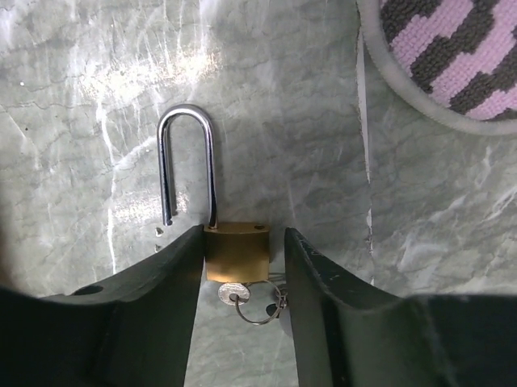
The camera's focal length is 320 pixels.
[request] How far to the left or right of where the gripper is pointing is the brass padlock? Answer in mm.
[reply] left 3 mm
